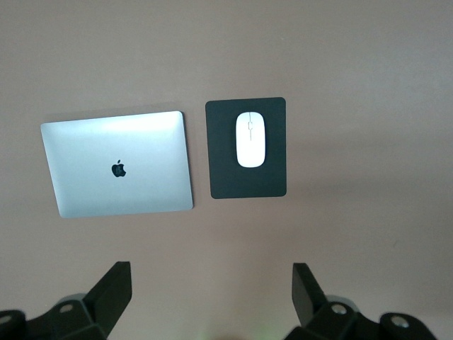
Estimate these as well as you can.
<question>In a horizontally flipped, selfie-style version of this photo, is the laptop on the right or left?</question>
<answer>right</answer>
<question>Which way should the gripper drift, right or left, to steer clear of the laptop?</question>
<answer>right</answer>
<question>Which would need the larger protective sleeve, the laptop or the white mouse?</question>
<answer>the laptop</answer>
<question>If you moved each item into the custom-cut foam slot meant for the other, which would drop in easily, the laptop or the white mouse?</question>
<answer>the white mouse</answer>
